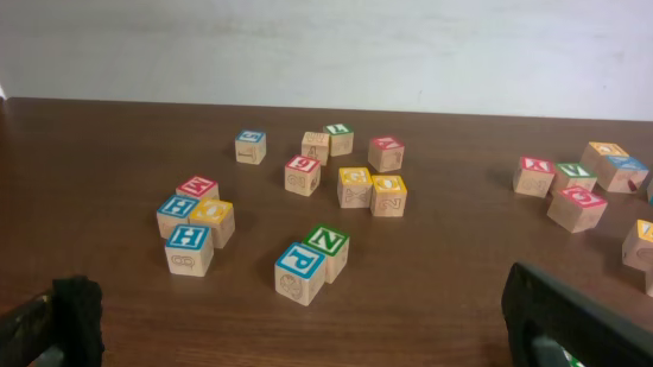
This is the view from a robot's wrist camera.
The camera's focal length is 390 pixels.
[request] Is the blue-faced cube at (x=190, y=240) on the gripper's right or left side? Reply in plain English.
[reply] Aligning the TCP with the blue-faced cube at (x=190, y=240) requires a shift to the left.
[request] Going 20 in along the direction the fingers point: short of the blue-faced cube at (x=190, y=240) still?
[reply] no
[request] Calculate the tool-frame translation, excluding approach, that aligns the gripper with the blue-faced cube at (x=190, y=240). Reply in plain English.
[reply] The sideways and vertical offset from the gripper's axis to the blue-faced cube at (x=190, y=240) is 3.2 in to the left and 4.9 in down.
